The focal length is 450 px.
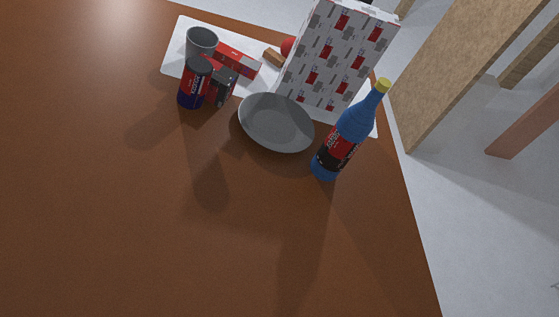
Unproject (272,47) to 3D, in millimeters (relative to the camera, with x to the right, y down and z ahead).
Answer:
(-21, -345, 1396)

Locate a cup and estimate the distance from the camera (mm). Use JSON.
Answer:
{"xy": [201, 39], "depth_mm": 1207}

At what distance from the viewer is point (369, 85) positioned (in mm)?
1451

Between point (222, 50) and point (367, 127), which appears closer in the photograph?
point (367, 127)

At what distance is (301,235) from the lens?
99.0cm

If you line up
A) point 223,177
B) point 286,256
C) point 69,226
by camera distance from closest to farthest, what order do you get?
point 69,226, point 286,256, point 223,177

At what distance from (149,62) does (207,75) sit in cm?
22.4

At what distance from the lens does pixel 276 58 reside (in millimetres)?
1325

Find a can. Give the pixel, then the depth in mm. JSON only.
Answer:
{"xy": [194, 82], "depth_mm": 1035}

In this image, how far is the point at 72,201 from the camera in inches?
33.31

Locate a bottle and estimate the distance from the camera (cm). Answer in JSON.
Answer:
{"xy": [348, 133], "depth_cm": 99.7}

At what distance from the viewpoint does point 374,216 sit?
3.615 ft

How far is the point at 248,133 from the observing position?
3.587 feet

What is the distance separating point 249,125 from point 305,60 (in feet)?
0.739

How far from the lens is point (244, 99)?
1163mm

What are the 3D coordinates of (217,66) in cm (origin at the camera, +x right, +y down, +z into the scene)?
(-15.6, -23.2, 112.8)

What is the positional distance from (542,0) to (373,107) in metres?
1.541

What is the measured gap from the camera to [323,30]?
110.0 centimetres

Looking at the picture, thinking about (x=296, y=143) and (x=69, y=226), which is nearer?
(x=69, y=226)

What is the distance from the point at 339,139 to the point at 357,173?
192mm

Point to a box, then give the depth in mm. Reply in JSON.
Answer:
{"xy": [274, 57], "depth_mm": 1326}
